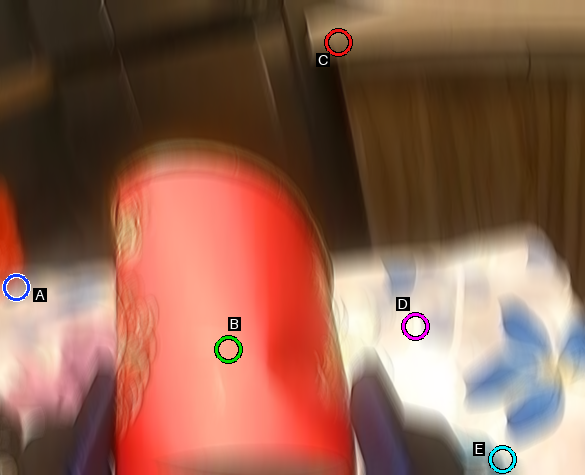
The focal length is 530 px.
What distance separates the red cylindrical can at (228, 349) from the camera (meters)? Roughly 0.101 m.
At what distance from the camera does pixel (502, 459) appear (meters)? Roughly 0.233 m.
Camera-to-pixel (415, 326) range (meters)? Roughly 0.350 m.
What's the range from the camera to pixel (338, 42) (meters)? Roughly 0.789 m.
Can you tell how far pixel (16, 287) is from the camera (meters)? Roughly 0.505 m.
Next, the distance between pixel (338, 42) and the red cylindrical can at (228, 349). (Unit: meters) Roughly 0.764 m.
